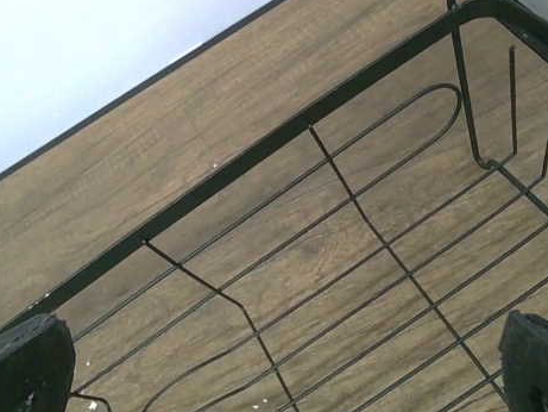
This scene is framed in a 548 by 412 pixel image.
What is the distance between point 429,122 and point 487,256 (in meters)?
0.127

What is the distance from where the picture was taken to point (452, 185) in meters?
0.363

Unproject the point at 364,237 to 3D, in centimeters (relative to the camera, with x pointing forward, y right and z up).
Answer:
(37.3, 7.2, -2.5)

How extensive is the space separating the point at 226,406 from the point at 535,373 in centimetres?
31.3

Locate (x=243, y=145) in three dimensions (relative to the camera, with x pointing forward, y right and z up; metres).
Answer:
(0.464, -0.031, 0.061)

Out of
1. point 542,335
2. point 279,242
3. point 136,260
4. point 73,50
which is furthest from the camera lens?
point 73,50

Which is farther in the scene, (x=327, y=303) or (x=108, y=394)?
(x=108, y=394)

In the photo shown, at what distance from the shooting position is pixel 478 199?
1.149 feet

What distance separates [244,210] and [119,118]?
234mm

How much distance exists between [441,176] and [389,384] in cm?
16.1

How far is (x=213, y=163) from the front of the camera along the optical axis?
0.469m

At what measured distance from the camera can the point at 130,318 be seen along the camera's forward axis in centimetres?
42.7

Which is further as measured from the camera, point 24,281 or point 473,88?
point 24,281

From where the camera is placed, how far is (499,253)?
0.329 meters

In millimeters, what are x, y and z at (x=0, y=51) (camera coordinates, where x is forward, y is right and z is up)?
(509, -308, 173)

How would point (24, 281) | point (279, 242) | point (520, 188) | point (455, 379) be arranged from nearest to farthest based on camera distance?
point (455, 379)
point (520, 188)
point (279, 242)
point (24, 281)

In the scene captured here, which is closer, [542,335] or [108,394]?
[542,335]

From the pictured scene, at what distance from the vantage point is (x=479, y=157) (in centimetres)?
35.4

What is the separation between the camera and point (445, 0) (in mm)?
444

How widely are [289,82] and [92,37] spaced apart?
0.814 ft

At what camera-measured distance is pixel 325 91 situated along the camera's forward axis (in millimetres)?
453

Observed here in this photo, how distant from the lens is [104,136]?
0.556 metres

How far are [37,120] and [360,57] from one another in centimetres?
42.1
